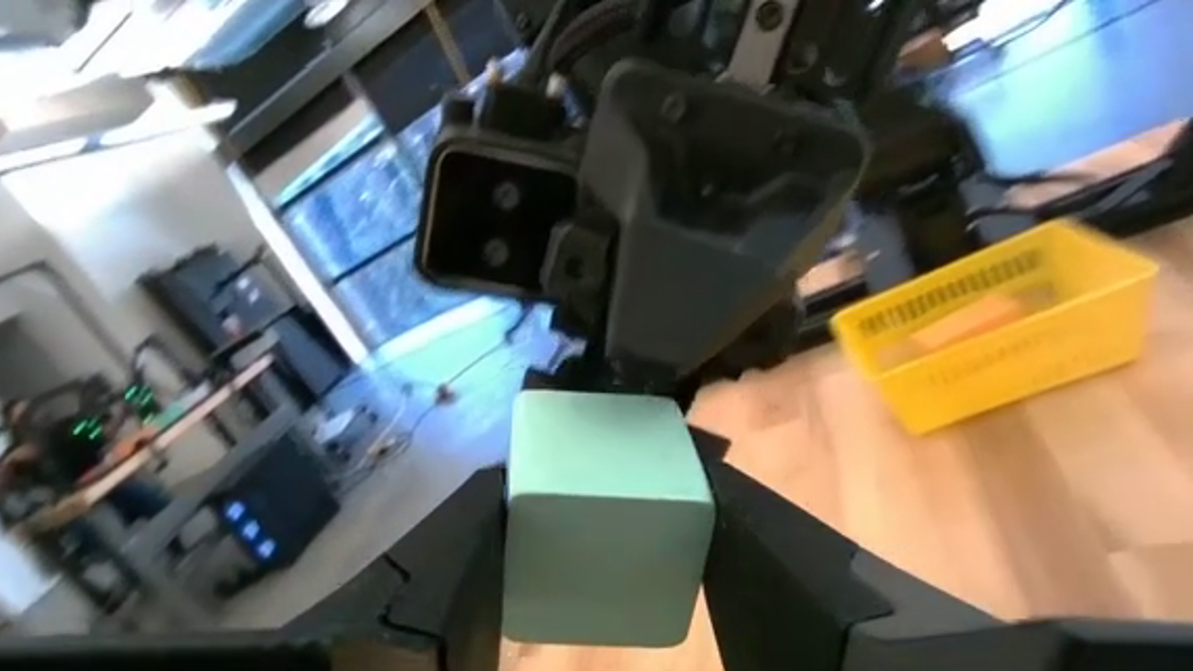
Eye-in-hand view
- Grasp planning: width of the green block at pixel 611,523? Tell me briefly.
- From the image, the width of the green block at pixel 611,523 is estimated at 2.8cm.
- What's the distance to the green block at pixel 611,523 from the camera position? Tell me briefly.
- The camera sees the green block at pixel 611,523 at a depth of 9.3cm.
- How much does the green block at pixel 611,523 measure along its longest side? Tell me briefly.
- The length of the green block at pixel 611,523 is about 3.9cm.
